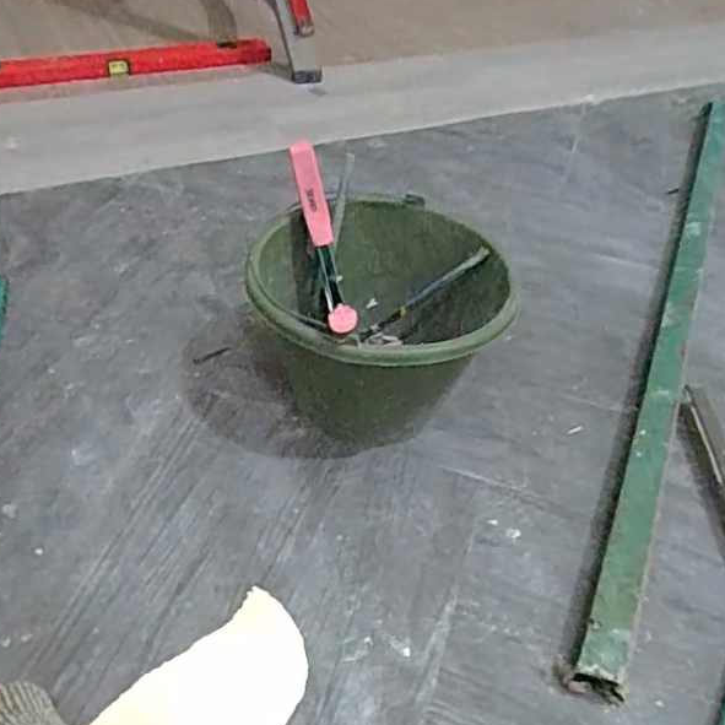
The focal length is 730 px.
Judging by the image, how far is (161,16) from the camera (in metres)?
1.704

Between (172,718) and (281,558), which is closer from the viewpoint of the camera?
(172,718)

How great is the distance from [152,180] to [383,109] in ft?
1.497

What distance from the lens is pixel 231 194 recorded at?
42.75 inches

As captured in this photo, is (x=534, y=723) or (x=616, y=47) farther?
(x=616, y=47)

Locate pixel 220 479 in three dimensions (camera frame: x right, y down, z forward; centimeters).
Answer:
(-13.7, 11.2, 69.7)

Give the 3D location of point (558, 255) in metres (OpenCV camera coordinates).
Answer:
(0.271, -0.147, 1.029)

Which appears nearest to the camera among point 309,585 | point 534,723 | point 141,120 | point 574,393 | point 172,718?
point 172,718

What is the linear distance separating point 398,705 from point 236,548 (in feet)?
0.626

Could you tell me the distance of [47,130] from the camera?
4.006ft

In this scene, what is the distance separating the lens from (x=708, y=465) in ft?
2.481

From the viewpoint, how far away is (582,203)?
1.132 m

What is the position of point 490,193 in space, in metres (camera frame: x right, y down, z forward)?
(0.195, -0.259, 1.141)

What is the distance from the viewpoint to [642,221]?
1107mm

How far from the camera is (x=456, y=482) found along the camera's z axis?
72.3cm

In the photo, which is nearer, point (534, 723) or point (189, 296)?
point (534, 723)

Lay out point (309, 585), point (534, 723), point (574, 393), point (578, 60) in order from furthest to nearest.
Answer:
point (578, 60)
point (574, 393)
point (309, 585)
point (534, 723)

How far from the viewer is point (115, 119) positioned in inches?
49.36

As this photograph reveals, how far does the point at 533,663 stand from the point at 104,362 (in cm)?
53.9

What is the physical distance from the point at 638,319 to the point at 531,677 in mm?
513

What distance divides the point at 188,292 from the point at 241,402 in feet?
0.674

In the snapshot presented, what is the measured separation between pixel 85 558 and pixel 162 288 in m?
0.389

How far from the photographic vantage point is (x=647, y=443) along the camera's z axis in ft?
2.378
